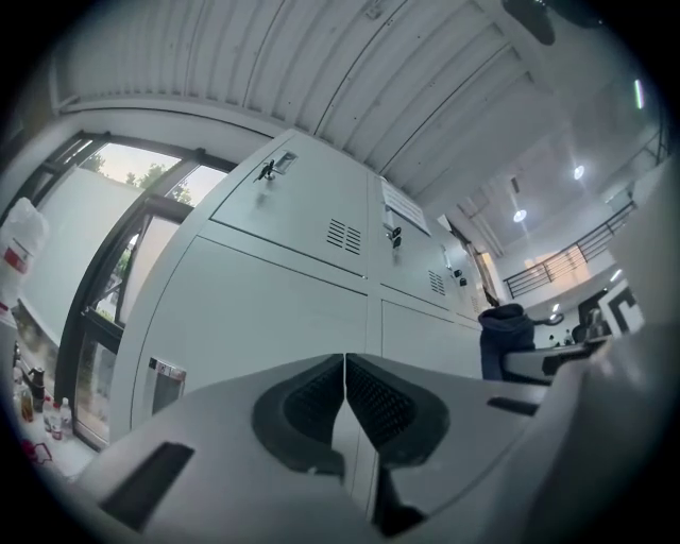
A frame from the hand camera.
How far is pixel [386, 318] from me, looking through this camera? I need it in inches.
~10.1 inches
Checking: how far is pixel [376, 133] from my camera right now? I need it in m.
~1.119 metres
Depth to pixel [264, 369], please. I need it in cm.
~14.5 centimetres
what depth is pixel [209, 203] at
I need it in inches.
~7.3 inches
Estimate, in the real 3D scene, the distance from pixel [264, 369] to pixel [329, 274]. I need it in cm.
~15.1 centimetres
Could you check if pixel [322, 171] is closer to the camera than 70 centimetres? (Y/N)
Y
